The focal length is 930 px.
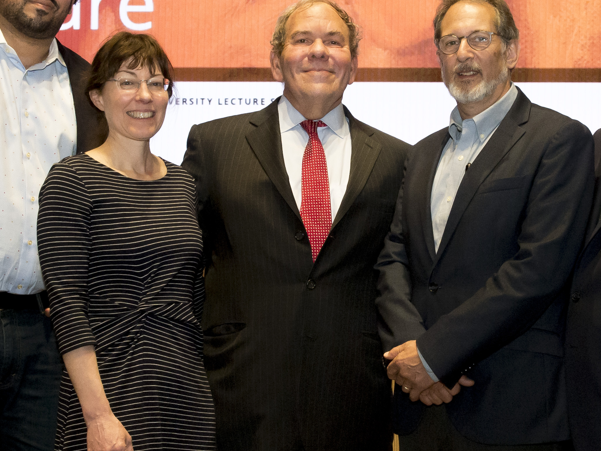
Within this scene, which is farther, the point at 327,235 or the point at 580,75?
the point at 580,75

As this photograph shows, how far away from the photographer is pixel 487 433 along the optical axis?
2228 millimetres

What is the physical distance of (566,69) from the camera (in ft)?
12.8

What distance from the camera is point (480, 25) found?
2420mm

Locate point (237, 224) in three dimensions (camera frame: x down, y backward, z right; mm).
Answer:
(-3, -2466, -164)

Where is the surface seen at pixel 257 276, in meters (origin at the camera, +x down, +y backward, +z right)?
(0.13, -2.43, -0.11)

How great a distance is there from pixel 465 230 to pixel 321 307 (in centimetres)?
42

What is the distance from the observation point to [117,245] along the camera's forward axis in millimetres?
2183

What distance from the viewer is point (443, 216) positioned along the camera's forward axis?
2.40m

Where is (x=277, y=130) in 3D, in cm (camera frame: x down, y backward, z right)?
(-26, -259, -6)

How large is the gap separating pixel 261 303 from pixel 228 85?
1821 mm

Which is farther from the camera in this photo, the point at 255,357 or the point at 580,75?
the point at 580,75

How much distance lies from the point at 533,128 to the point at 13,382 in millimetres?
1491

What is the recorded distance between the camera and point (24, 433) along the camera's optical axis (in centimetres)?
252

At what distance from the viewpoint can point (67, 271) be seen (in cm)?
215

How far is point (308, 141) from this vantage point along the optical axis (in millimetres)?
2588

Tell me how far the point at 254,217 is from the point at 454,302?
56cm

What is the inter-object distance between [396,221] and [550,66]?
1748mm

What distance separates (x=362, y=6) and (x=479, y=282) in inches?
78.8

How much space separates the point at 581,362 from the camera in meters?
2.18

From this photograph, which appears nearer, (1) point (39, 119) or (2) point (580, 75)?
(1) point (39, 119)
